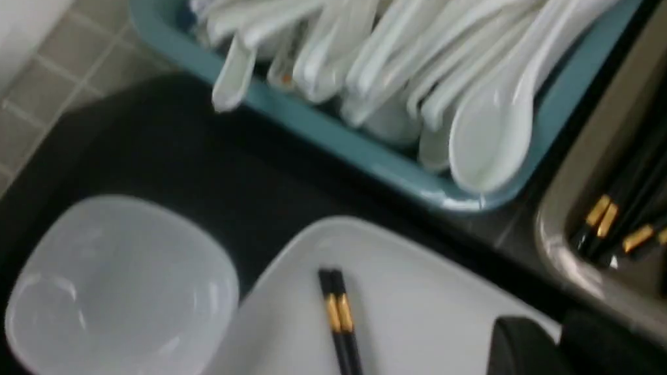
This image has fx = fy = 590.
I need to know: is the spot at <523, 179> nearer the camera than the spot at <78, 7> is? Format: JSON
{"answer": true}
I need to know: is the spot at <587, 30> nearer the camera than the spot at <200, 170> is? Format: JSON
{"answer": true}
I need to know: is the spot at <646, 113> nearer the camera than the spot at <540, 94> is? Format: JSON
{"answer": false}
Is the separation between the spot at <124, 227> and the camera under 60 centimetres? Format: JSON
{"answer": true}
